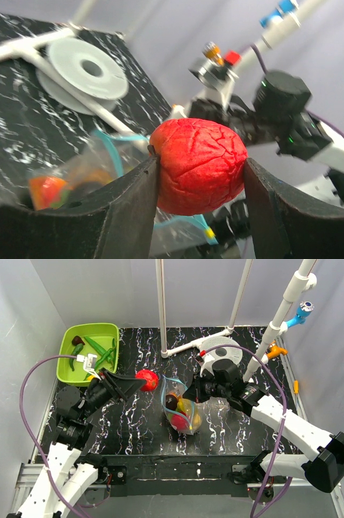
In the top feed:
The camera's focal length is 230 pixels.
Need depth of the wrinkled red fruit located at [199, 165] from the camera. (Unit: centimetres) Just the number. 12.7
Quick check: width of the wrinkled red fruit located at [199, 165], in centimetres? Just the number. 4.9
